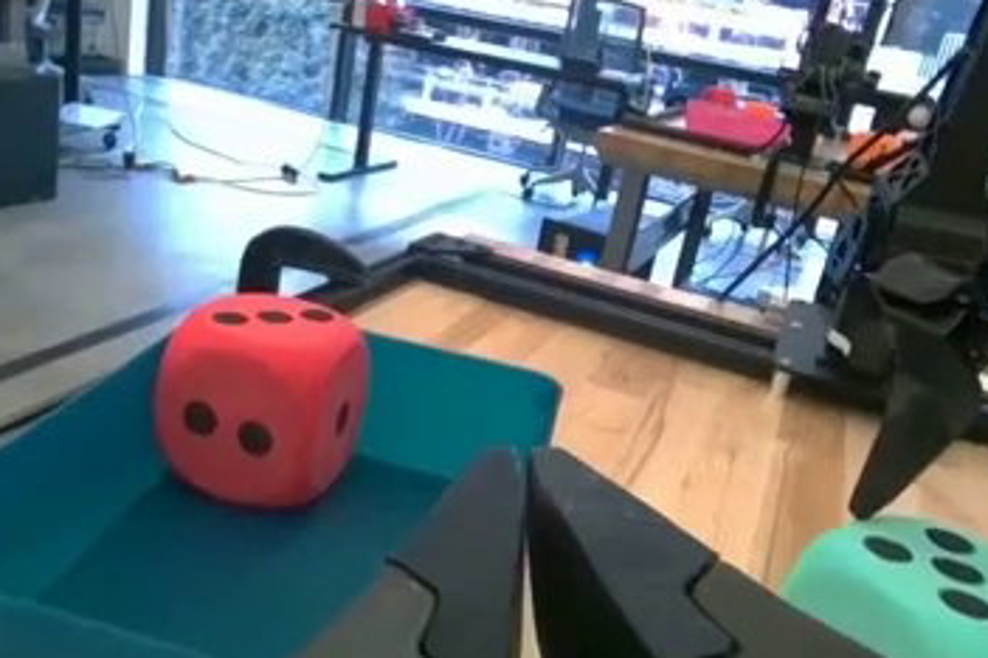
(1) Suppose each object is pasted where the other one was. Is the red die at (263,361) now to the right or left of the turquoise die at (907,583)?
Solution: right
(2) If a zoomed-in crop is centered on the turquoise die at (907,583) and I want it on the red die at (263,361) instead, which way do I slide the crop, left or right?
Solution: left
